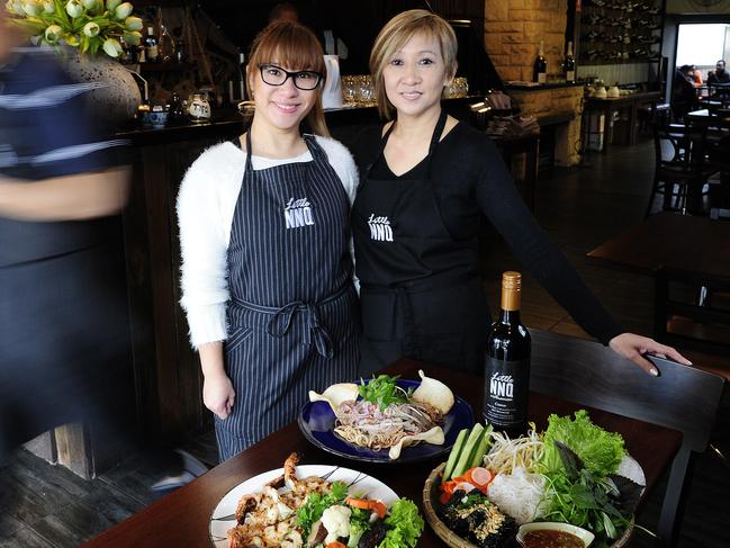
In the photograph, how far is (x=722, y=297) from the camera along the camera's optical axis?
3.82 meters

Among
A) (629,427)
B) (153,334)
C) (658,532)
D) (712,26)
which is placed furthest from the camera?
(712,26)

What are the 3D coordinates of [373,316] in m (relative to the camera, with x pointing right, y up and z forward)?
(0.03, -0.12, 2.08)

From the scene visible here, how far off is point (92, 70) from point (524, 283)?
3.84 meters

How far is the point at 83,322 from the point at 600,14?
13.2 metres

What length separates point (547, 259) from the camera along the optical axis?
1849 millimetres

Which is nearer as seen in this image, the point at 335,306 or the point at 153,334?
the point at 335,306

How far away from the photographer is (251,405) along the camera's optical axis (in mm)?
1979

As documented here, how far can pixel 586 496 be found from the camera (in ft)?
3.69

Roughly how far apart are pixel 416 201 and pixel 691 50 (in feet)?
75.1

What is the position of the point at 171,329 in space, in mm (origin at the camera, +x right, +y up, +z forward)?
(-823, -234, 3178)

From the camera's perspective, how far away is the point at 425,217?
78.8 inches

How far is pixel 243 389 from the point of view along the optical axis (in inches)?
77.8

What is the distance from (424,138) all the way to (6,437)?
1517mm

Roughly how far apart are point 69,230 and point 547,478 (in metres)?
1.50

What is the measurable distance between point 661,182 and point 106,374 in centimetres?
908

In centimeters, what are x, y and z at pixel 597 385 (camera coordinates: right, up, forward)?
(59, -28, 191)

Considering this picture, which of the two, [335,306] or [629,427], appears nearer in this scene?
[629,427]

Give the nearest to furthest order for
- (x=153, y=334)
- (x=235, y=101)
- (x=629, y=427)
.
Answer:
(x=629, y=427), (x=153, y=334), (x=235, y=101)

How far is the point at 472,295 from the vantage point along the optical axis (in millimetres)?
2072

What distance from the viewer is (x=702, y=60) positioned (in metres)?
22.0

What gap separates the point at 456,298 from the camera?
6.69 feet
